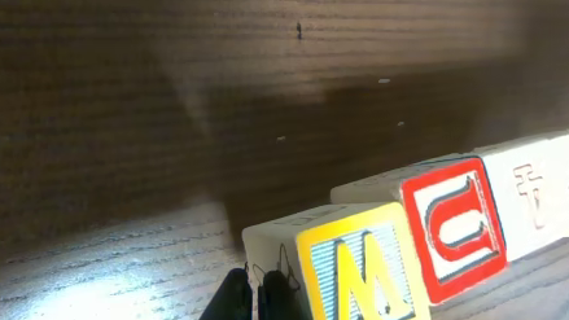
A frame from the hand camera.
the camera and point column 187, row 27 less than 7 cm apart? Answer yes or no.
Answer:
no
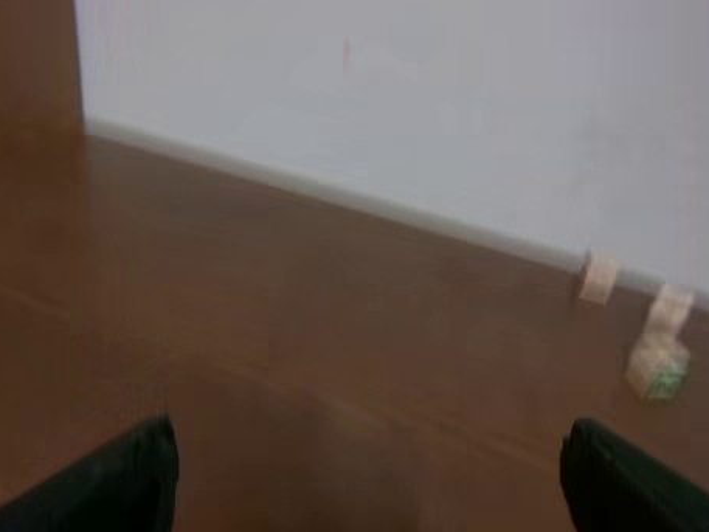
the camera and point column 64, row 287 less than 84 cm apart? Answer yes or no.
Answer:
yes
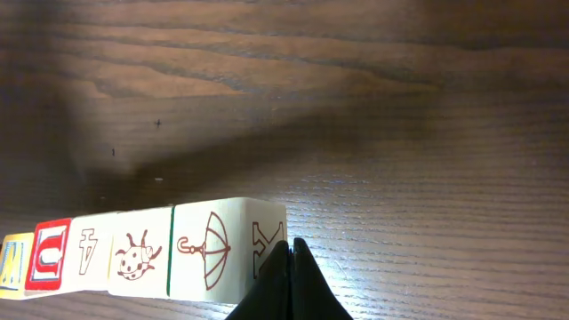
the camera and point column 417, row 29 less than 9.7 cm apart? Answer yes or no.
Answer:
no
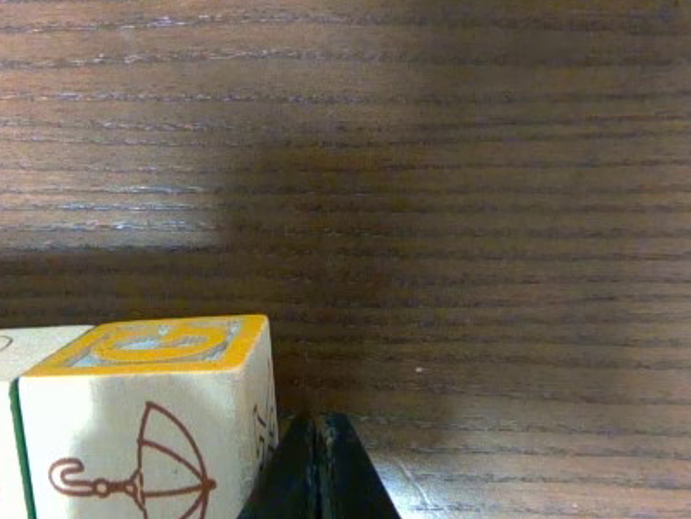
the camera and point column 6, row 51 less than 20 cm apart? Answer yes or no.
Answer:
yes
